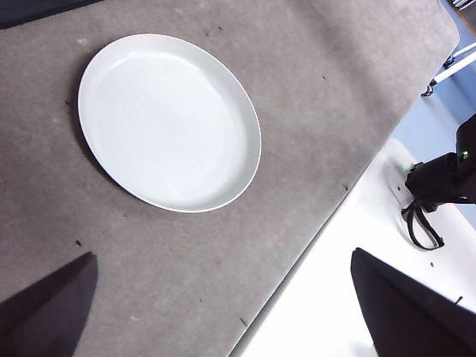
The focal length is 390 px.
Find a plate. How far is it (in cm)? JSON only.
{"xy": [170, 123], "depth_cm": 38.3}
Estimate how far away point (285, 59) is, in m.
0.516
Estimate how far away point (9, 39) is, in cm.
33.5
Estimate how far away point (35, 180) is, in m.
0.305
